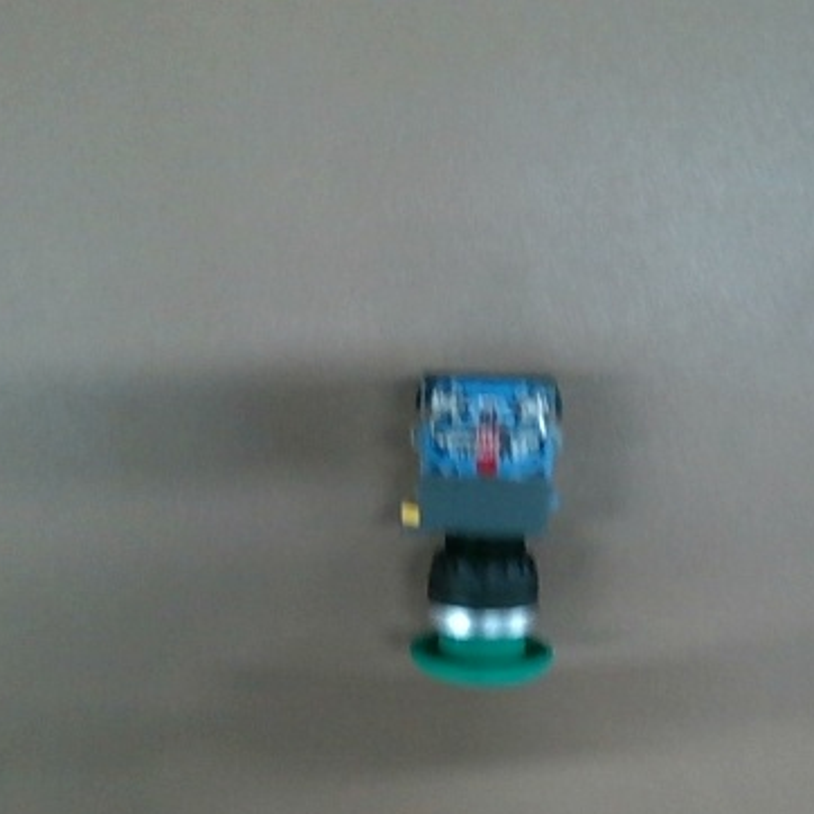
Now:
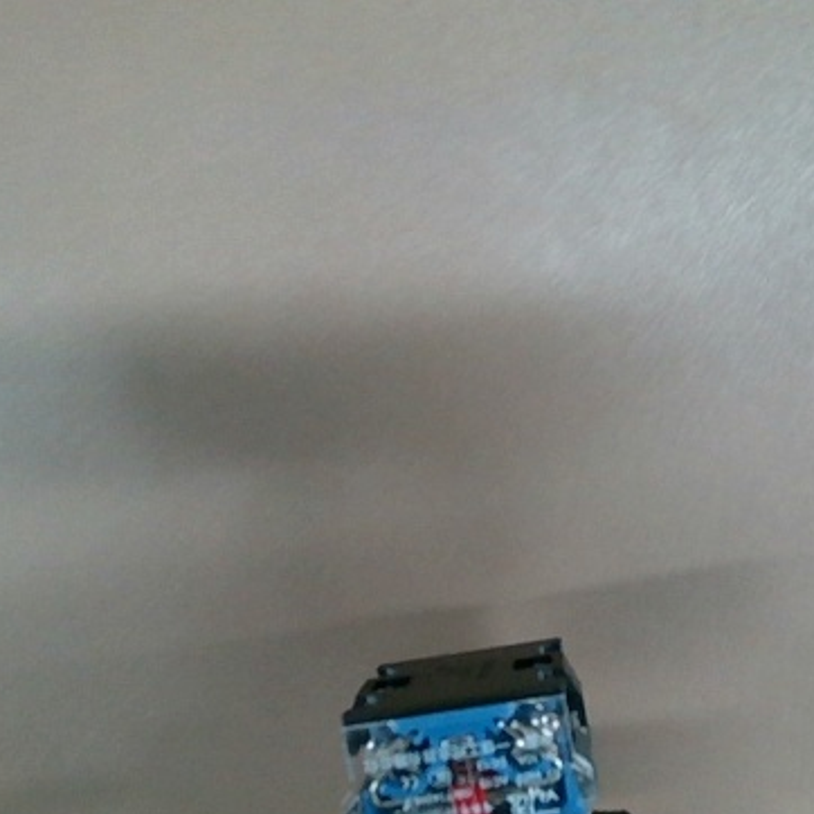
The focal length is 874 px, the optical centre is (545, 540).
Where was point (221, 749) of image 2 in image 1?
[256, 538]
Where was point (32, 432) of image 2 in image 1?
[141, 275]
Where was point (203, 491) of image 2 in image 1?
[264, 330]
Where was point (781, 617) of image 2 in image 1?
[693, 467]
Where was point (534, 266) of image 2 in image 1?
[524, 180]
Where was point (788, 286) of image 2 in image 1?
[710, 210]
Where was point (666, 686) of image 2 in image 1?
[602, 515]
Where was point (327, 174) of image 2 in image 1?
[379, 99]
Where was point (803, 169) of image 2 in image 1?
[726, 124]
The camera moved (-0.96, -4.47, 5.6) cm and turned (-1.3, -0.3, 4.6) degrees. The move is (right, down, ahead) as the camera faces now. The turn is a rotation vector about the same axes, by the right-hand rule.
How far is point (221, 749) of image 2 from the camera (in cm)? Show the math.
Match in image 1: (256, 538)
Lens distortion: small
Without the rotation = (256, 538) rotated by (1.3, 0.3, -4.6) degrees = (261, 541)
Parallax in y = 541 - 749 = -208 px
Pixels from centre = 541 - 540 = 1 px
Depth = (focal length · move down - pixels from centre · move ahead) / parallax = (874 · (-4.47) - 1 · 5.6) / (-208) = (-3906.78 - 5.6) / (-208) = -3912.38 / (-208) = 18.8 cm
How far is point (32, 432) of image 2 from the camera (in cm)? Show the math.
Match in image 1: (141, 275)
Lens distortion: small
Without the rotation = (141, 275) rotated by (1.3, 0.3, -4.6) degrees = (123, 287)
Parallax in y = 287 - 432 = -145 px
Pixels from centre = 287 - 540 = -253 px
Depth = (focal length · move down - pixels from centre · move ahead) / parallax = (874 · (-4.47) - (-253) · 5.6) / (-145) = (-3906.78 - (-1416.8)) / (-145) = -2489.98 / (-145) = 17.2 cm
